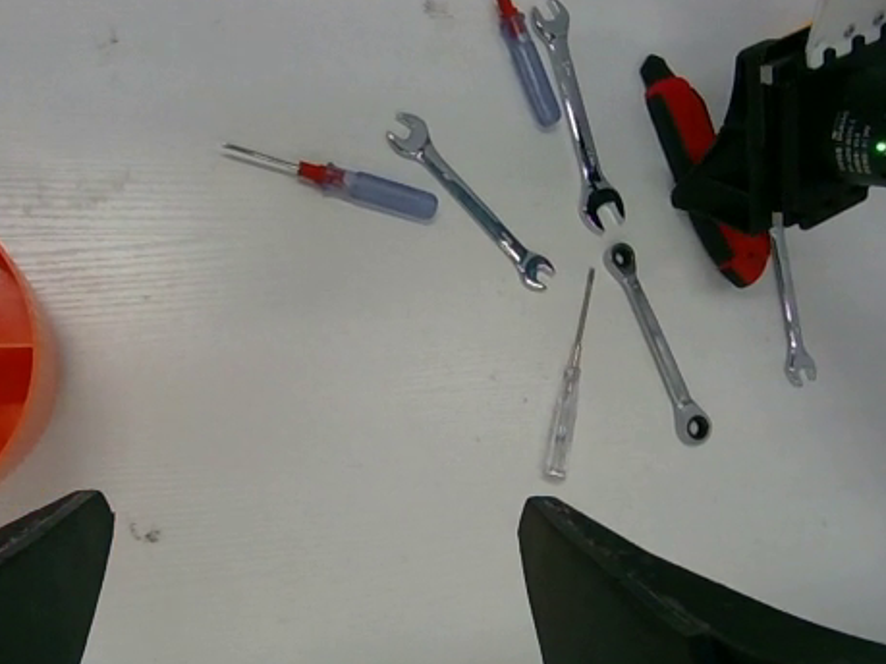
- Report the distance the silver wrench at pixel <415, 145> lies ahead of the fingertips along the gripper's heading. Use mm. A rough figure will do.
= 328
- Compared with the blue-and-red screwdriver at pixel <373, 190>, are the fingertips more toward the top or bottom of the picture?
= Bottom.
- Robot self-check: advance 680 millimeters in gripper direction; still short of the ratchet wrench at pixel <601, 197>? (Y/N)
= N.
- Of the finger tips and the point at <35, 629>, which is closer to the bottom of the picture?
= The point at <35, 629>.
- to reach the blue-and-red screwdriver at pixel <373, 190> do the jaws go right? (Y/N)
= Y.
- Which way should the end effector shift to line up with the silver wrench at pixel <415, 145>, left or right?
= right
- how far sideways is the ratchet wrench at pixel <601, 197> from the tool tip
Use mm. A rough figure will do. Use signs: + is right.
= +166
